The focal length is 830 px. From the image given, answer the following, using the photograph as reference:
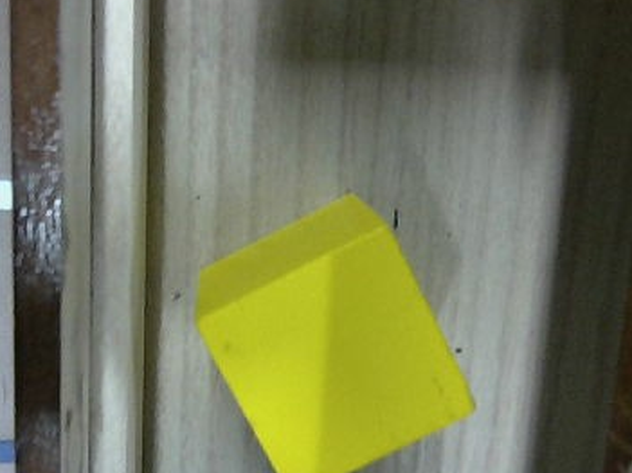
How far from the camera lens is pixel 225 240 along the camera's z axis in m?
0.236

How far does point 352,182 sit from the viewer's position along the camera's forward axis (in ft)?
0.783

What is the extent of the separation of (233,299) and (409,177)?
70 mm

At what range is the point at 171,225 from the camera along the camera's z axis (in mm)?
233

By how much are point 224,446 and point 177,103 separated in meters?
0.104

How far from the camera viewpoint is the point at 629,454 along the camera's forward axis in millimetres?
159

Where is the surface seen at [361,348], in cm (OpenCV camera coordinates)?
(1.1, 2.7, 20.3)

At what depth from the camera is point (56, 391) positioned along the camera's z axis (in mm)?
162

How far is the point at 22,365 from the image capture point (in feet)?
0.527

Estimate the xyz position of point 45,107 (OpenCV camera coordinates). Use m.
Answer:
(-0.049, -0.024, 0.148)

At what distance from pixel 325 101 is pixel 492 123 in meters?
0.048

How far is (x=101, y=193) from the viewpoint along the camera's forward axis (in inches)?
7.33

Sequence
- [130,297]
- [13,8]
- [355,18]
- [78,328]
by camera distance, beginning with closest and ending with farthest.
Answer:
[13,8] → [78,328] → [130,297] → [355,18]

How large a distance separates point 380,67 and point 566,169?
0.062 meters

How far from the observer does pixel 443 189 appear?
24.3 centimetres

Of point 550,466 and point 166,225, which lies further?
point 550,466

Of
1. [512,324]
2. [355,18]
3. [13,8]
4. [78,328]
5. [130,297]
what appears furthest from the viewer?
[512,324]

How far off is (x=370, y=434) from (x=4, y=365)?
0.657 ft

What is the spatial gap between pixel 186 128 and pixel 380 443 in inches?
3.82

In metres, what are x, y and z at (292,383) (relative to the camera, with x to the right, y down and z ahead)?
(-0.006, 0.036, 0.203)

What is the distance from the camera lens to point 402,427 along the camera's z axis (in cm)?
20.7

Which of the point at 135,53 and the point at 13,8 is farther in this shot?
the point at 135,53

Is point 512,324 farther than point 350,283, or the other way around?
point 512,324
